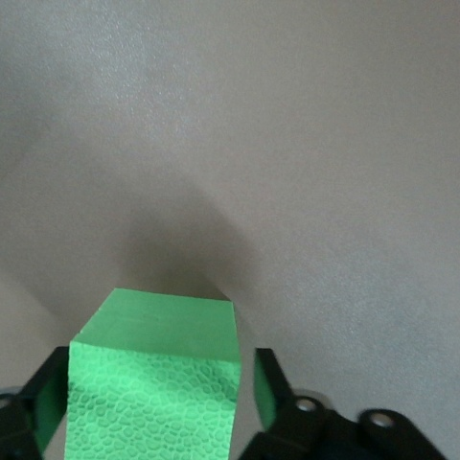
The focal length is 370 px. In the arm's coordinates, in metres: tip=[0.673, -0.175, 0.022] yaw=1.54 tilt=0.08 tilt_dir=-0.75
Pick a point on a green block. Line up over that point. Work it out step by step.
Green block: pixel (153, 384)
Where the gripper would land: (163, 374)
Offset right in the image ~ 0.001 m
Offset up in the image ~ 0.015 m, after correcting for the viewing angle (in raw pixels, the point is below the landing spot)
Image right, in the arm's axes = (cos(yaw), sin(yaw)) = (cos(1.54), sin(1.54)) = (0.031, 1.000)
Image up, in the arm's axes = (-sin(yaw), cos(yaw)) = (-1.000, 0.031)
Move = offset right * image right + offset up * image up = 0.001 * (0.031, 1.000) + 0.015 * (-1.000, 0.031) = (-0.015, 0.001) m
Target = tip + move = (0.673, -0.175) + (-0.015, 0.001) = (0.658, -0.174) m
Length of the move = sqrt((-0.015)**2 + 0.001**2) = 0.015 m
Already lined up (within 0.02 m)? 0.015 < 0.02, so yes
